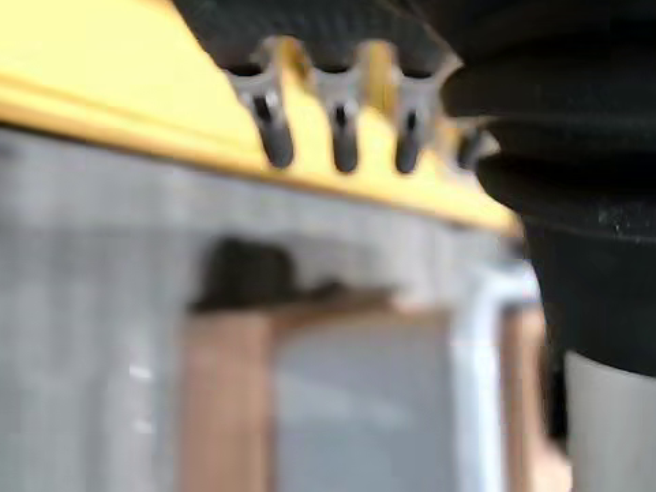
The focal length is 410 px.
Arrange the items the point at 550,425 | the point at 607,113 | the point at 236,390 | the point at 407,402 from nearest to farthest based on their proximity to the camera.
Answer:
the point at 607,113, the point at 550,425, the point at 407,402, the point at 236,390

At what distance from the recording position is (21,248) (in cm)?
46.3

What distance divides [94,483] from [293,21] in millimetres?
577

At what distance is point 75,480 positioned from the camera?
48.1cm

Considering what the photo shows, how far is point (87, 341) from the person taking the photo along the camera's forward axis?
502mm

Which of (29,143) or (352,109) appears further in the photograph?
(29,143)

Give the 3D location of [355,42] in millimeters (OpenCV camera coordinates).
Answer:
(7, -51, 103)

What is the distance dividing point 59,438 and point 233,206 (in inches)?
14.27

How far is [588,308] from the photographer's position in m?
0.060

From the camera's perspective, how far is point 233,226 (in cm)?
66.1

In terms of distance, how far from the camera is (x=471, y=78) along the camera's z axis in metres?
0.061

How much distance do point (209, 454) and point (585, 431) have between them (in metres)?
0.627

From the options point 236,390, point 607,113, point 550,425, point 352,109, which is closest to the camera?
point 607,113

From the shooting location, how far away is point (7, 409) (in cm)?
44.3

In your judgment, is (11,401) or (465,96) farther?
(11,401)

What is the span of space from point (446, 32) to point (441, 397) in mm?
369

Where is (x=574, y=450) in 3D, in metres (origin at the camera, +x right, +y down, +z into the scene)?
(0.043, 0.036, 0.069)

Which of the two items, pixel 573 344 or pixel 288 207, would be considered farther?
pixel 288 207

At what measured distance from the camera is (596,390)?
0.063 metres

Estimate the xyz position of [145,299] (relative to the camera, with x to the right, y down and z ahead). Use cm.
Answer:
(-23.4, 6.9, 55.5)

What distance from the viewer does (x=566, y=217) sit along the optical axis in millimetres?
54

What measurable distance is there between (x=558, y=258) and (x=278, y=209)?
0.688 m

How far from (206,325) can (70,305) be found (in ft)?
0.571
